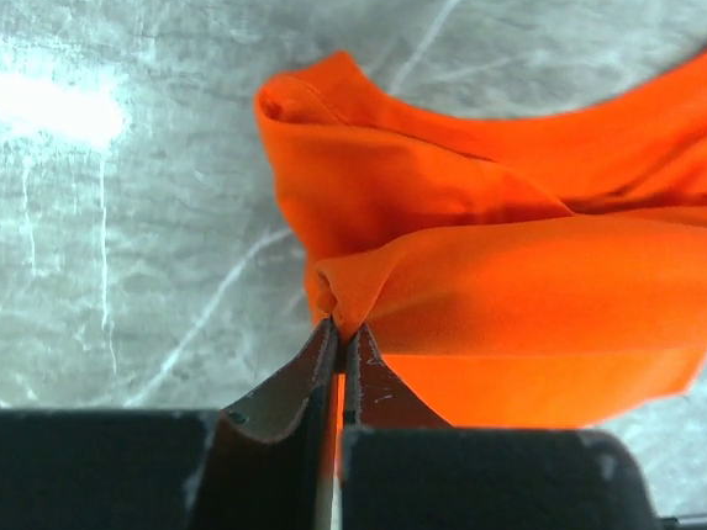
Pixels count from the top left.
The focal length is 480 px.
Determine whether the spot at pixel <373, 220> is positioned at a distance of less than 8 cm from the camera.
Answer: No
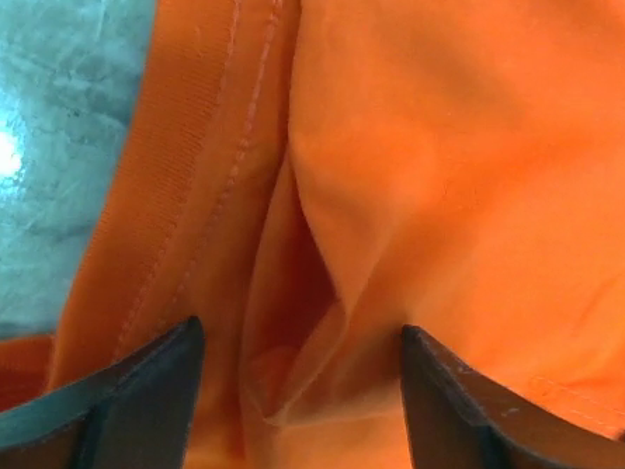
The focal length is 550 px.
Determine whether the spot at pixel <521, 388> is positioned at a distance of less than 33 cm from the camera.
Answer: Yes
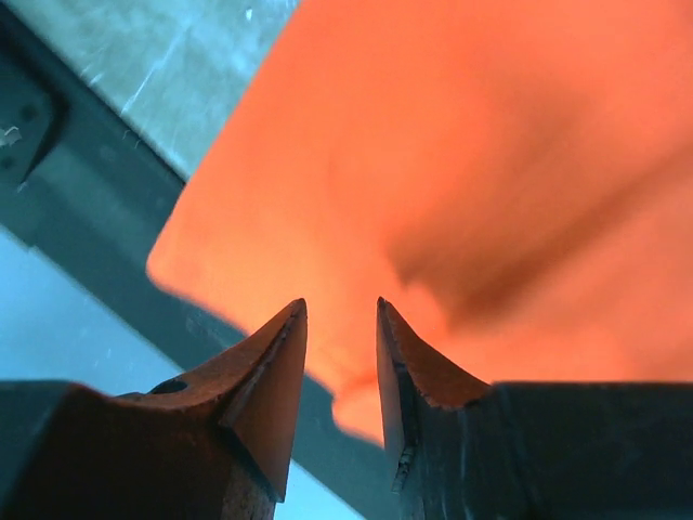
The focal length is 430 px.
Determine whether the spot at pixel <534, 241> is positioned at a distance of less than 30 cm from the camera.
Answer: Yes
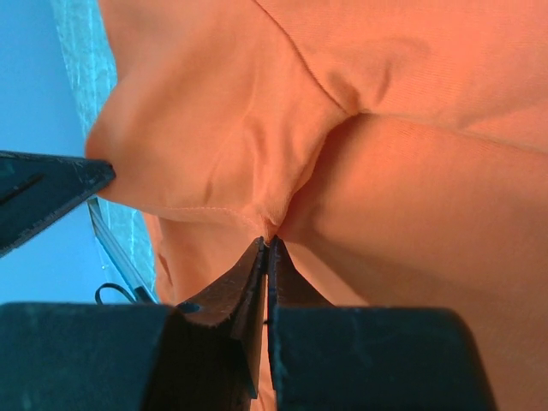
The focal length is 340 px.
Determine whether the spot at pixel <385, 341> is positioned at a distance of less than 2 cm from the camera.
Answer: No
